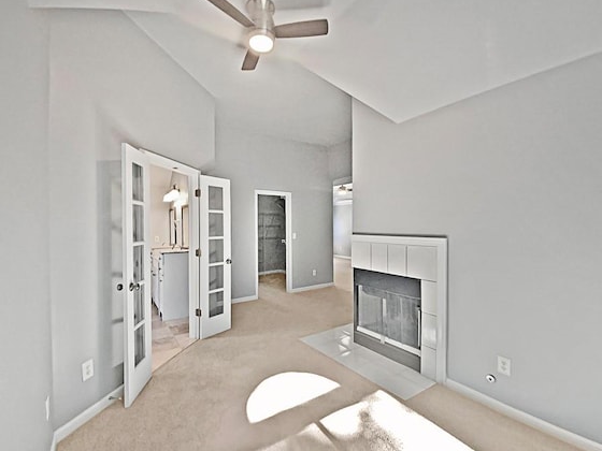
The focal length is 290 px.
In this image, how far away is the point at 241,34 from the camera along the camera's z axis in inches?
96.3

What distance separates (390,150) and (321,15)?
135 cm

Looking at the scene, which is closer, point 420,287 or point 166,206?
point 420,287

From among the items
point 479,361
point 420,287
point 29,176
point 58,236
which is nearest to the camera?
point 29,176

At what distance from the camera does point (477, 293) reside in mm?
2219

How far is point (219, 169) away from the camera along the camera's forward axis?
4.78m

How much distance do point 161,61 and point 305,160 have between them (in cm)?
355

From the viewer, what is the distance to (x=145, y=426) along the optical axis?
6.29 ft

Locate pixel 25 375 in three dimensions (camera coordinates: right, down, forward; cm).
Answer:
(-122, 67, 127)

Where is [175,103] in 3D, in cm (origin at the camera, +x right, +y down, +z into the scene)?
(-131, -128, 300)

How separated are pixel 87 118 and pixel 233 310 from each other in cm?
334

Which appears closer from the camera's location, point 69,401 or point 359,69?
point 69,401

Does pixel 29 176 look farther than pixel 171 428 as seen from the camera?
No

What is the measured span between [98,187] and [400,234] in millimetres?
2571

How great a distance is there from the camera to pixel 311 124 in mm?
4846

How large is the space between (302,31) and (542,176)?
74.5 inches

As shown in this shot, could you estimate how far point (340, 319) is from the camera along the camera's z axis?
4145 millimetres

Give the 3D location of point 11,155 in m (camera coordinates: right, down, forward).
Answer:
(-1.21, -0.29, 1.20)

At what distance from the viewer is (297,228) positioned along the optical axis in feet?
19.3

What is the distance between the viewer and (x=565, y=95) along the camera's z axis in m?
1.79

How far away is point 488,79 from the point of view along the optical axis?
2050 millimetres

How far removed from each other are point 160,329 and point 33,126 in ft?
9.86

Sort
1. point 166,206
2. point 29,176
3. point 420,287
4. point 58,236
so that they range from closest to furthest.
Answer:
point 29,176 → point 58,236 → point 420,287 → point 166,206
